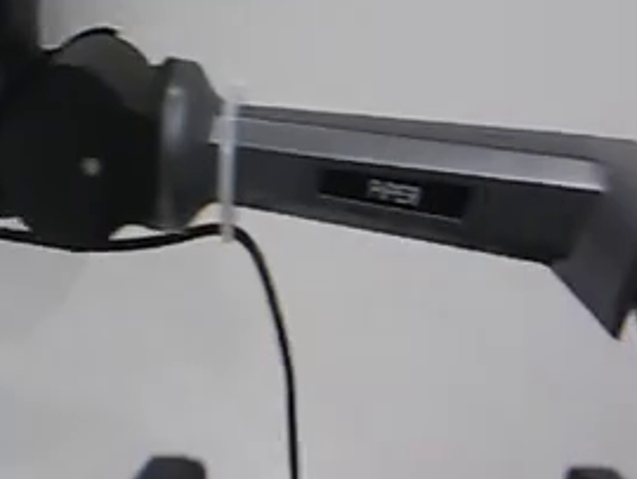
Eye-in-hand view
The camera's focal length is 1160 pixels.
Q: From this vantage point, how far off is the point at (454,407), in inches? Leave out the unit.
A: 28.1
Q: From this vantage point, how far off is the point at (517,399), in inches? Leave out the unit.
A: 27.2
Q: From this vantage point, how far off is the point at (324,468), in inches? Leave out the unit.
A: 30.2
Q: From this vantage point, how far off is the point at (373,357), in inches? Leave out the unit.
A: 29.2
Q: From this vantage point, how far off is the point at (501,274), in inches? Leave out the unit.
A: 27.1
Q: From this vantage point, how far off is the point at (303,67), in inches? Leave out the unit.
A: 29.8
